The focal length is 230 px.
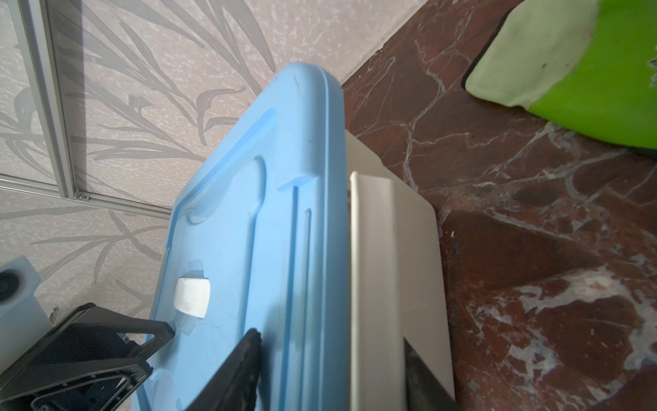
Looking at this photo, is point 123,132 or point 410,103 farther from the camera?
point 123,132

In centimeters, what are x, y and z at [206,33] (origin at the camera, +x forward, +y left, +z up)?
(35.9, 17.6, 25.2)

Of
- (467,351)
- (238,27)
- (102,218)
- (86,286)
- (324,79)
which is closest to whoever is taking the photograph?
(324,79)

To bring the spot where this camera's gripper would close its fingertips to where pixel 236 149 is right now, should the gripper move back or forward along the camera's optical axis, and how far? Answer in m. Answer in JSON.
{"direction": "forward", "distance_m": 0.077}

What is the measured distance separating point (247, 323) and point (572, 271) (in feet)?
0.679

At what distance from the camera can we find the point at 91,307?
0.210 m

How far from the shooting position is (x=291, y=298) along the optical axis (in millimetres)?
86

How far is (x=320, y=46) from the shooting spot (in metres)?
0.381

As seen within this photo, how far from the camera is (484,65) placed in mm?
206

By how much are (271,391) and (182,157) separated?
0.678 m

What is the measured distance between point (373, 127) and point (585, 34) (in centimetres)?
19.3

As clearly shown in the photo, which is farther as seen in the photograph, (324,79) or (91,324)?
(91,324)

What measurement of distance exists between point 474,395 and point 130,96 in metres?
0.654

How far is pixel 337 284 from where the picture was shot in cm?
7.8

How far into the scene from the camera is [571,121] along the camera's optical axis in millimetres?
162

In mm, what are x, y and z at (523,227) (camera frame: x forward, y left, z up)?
(177, -156, -14)

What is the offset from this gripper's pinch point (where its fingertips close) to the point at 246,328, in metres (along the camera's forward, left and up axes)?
(0.013, 0.033, -0.002)

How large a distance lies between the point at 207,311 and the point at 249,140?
10.8 cm

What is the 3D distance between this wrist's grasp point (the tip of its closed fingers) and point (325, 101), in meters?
0.094

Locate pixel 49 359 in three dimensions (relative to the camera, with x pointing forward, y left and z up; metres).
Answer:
(0.174, 0.204, -0.107)

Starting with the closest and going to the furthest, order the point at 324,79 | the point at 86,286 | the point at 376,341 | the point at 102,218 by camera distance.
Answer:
1. the point at 376,341
2. the point at 324,79
3. the point at 86,286
4. the point at 102,218

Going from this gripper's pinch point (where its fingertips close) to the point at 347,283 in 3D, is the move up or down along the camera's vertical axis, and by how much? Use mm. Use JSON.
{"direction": "up", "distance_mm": 26}

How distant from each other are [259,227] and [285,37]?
0.362 metres

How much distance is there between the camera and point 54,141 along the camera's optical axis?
1.634 ft

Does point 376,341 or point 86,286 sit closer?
point 376,341

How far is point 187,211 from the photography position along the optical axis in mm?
270

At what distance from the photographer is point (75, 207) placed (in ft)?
2.428
